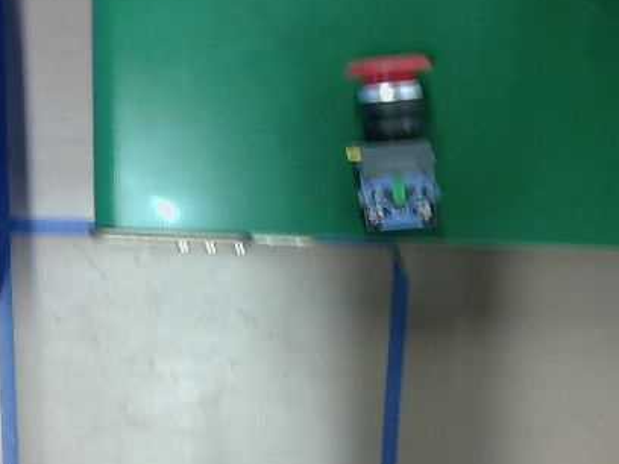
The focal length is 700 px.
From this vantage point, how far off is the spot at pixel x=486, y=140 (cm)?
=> 34.6 cm
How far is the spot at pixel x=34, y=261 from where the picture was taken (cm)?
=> 43.0 cm
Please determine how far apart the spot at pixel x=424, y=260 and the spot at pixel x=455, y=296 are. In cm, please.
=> 3.0 cm
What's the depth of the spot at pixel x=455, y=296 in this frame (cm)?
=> 42.8 cm
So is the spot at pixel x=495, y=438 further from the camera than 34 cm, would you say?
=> yes
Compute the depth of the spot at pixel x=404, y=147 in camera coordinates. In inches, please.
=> 13.4 in
